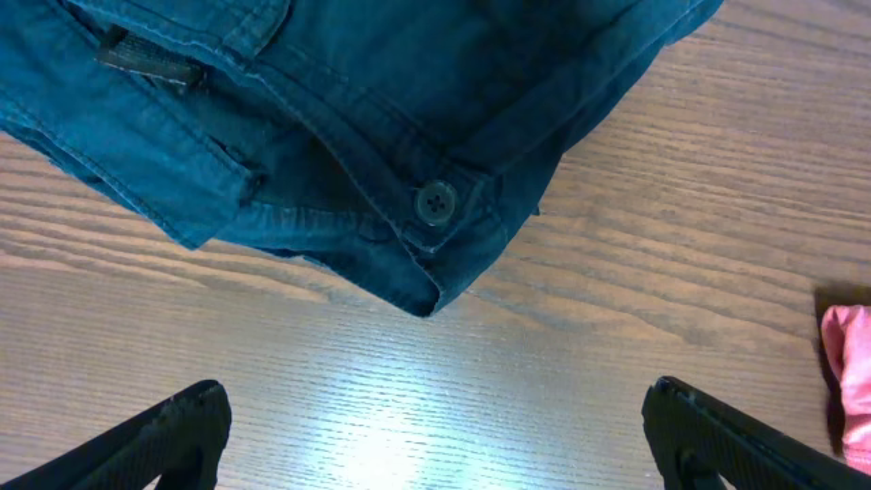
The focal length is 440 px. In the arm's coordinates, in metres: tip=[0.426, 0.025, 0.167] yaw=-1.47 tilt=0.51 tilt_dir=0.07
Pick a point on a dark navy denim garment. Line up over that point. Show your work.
Dark navy denim garment: at (361, 143)
Where the gripper would land: (432, 314)
Gap right in the picture ~ -0.026 m
Gap up in the picture ~ 0.072 m
Picture right, in the arm's axes = (cos(yaw), sin(yaw)) = (cos(-1.47), sin(-1.47)) = (0.101, -0.995)
Picture up, in the arm's axes = (-sin(yaw), cos(yaw)) = (0.995, 0.101)
Move = gap right * picture right + gap up * picture up = -0.026 * (0.101, -0.995) + 0.072 * (0.995, 0.101) = (0.069, 0.033) m
Goal = tip + move = (0.426, 0.025) + (0.069, 0.033) = (0.495, 0.058) m
Distance to move = sqrt(0.069**2 + 0.033**2) = 0.076 m
Already lined up (within 0.02 m)? 0.076 >= 0.02, so no
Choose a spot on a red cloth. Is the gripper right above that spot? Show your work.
Red cloth: at (848, 319)
Where the gripper would land: (432, 314)
Gap right in the picture ~ 0.252 m
Gap up in the picture ~ 0.001 m
Picture right, in the arm's axes = (cos(yaw), sin(yaw)) = (cos(-1.47), sin(-1.47)) = (0.101, -0.995)
Picture up, in the arm's axes = (-sin(yaw), cos(yaw)) = (0.995, 0.101)
Move = gap right * picture right + gap up * picture up = 0.252 * (0.101, -0.995) + 0.001 * (0.995, 0.101) = (0.026, -0.251) m
Goal = tip + move = (0.426, 0.025) + (0.026, -0.251) = (0.452, -0.226) m
Distance to move = sqrt(0.026**2 + (-0.251)**2) = 0.252 m
Lined up (within 0.02 m)? 0.252 >= 0.02, so no
